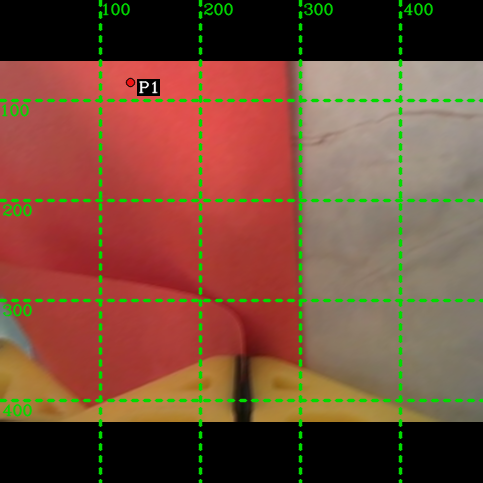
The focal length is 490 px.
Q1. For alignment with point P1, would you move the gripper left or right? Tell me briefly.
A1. Left, judging by the image.

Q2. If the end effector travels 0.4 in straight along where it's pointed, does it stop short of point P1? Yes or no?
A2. Yes

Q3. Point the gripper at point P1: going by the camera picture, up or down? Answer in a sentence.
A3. It has to go up to point at point P1.

